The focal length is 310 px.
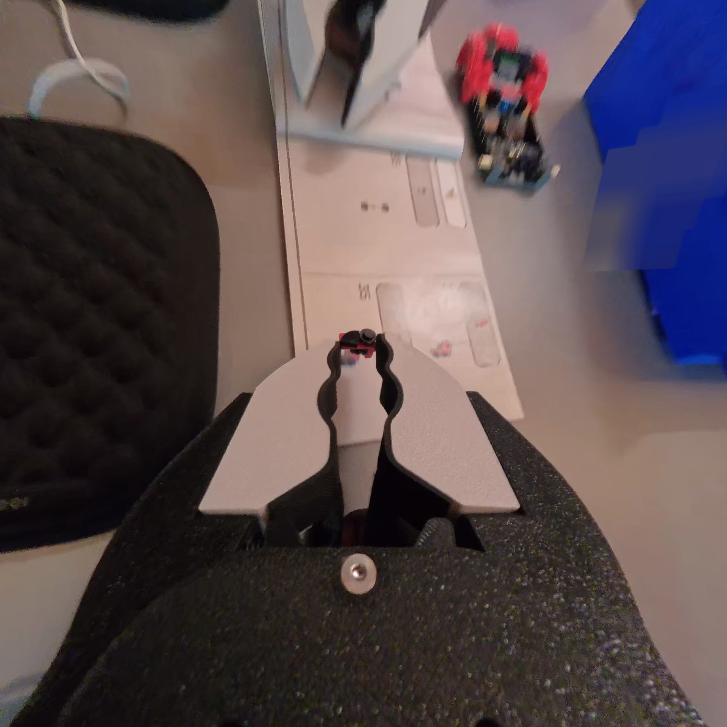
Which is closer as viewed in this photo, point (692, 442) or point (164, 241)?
point (164, 241)

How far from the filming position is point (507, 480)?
6.9cm

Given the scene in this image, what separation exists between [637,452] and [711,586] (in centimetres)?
8.7

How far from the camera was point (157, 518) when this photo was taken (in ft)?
0.201

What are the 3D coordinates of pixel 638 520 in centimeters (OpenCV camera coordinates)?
(16.9, 9.6, 18.7)

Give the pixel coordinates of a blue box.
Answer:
(668, 157)

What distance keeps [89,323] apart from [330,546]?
139 mm

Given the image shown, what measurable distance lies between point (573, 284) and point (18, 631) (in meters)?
0.338

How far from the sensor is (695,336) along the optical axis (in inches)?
8.11

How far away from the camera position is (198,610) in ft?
0.150

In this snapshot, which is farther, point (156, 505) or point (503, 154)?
point (503, 154)

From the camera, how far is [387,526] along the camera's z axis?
14.8 centimetres

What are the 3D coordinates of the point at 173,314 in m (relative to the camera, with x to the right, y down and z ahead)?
(-0.082, -0.021, 0.132)

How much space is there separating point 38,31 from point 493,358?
317 mm

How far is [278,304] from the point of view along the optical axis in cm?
16.4

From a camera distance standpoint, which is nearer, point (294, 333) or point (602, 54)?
point (294, 333)

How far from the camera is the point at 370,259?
0.185 meters

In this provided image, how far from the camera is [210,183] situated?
0.562 ft
